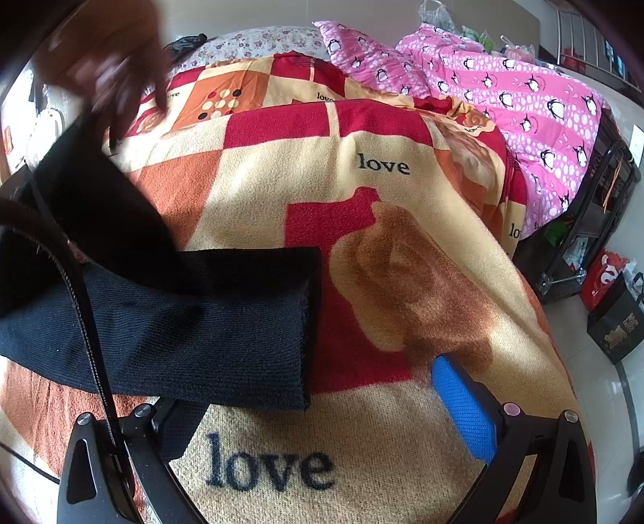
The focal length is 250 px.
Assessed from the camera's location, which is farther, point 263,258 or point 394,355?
point 263,258

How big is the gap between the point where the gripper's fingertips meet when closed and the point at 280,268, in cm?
5.5

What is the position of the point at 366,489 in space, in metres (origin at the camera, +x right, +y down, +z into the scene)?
(0.017, 0.080, 0.072)

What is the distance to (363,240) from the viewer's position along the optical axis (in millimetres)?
171

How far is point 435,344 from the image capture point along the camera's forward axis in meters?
0.114

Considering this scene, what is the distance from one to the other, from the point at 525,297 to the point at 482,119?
718 millimetres

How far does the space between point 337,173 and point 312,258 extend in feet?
0.389

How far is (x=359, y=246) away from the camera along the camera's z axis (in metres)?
0.166

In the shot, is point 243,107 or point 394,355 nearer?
point 394,355

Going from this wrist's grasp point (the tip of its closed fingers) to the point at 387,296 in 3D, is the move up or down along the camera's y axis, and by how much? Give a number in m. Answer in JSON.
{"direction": "up", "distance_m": 0.031}

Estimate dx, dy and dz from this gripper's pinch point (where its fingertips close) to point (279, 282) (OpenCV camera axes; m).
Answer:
(-0.026, -0.038, 0.007)

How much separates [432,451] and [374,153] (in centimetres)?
24.8

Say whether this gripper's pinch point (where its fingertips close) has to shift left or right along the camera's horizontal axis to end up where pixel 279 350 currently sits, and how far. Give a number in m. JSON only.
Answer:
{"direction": "left", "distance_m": 0.019}

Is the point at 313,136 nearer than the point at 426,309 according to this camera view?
No

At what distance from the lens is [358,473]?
77mm

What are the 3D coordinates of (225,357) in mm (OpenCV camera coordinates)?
(-41, 30, 94)

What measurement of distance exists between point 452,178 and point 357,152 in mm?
102

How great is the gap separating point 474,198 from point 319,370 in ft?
0.996

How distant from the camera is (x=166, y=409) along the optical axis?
6.7cm

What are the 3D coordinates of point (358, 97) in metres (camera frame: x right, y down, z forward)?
(0.115, -0.633, 0.654)

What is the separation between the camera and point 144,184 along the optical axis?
221 millimetres

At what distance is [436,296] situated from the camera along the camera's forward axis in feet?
0.441

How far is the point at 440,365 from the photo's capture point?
0.322ft

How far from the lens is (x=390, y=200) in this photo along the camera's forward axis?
0.187 meters

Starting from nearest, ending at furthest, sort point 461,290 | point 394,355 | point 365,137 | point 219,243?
point 394,355, point 461,290, point 219,243, point 365,137

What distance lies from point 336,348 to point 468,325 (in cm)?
7.5

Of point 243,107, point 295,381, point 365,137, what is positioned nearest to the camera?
point 295,381
